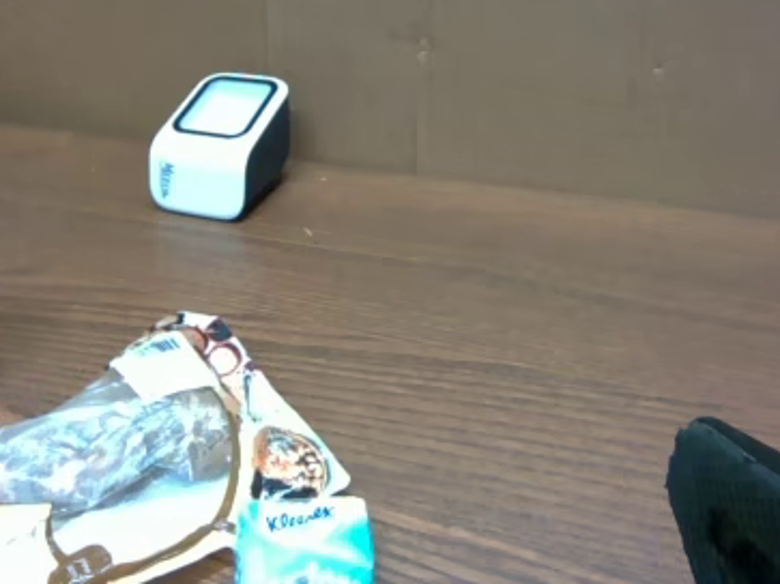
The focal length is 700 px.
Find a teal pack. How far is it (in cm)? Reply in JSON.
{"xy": [301, 537], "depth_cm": 26.6}
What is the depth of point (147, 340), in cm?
37.2
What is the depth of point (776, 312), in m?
0.447
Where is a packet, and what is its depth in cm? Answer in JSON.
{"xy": [121, 484], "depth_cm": 30.2}
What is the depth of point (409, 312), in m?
0.451
